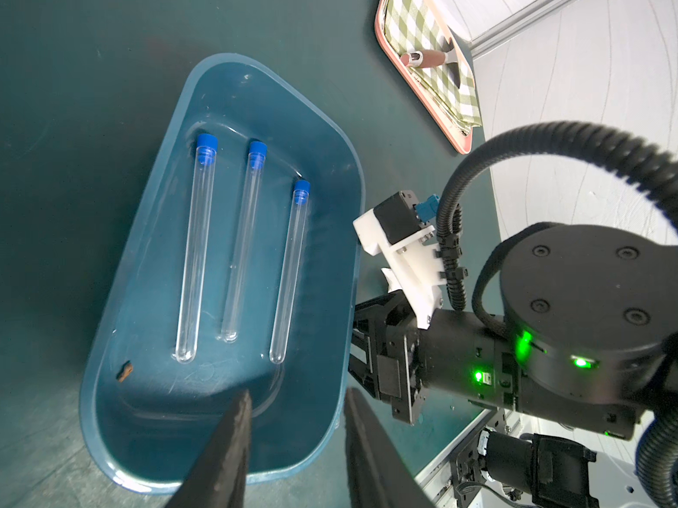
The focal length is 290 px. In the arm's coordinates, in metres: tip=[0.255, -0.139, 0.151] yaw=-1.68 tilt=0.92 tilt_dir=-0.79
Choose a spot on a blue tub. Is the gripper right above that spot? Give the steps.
Blue tub: at (164, 399)
Spot straight below the gripper: (171, 358)
Offset right in the picture ≈ -0.002 m
Offset up in the picture ≈ -0.024 m
Picture right, in the arm's axes = (cos(yaw), sin(yaw)) = (cos(-1.68), sin(-1.68)) = (-0.109, -0.994)
Picture up, in the arm's axes = (-sin(yaw), cos(yaw)) = (0.994, -0.109)
Move = offset right · picture right + offset up · picture up = -0.002 · (-0.109, -0.994) + (-0.024) · (0.994, -0.109) = (-0.024, 0.005) m
New position = tip + move = (0.255, -0.139) + (-0.024, 0.005) = (0.231, -0.134) m
Distance to move = √((-0.024)² + 0.005²) = 0.025 m
Lined up (within 0.02 m)? 0.025 ≥ 0.02, so no
